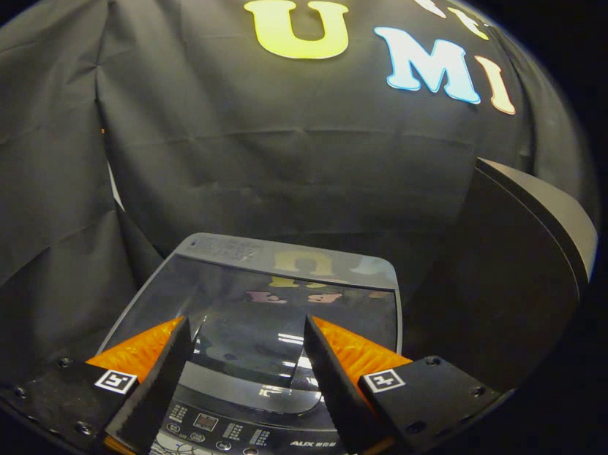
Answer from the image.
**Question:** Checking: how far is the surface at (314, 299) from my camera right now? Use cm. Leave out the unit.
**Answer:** 32.7

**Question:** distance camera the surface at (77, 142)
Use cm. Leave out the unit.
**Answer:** 36.6

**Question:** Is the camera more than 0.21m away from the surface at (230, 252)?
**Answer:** yes

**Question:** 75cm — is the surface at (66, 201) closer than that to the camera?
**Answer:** yes

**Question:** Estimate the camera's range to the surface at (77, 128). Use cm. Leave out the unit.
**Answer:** 34.9

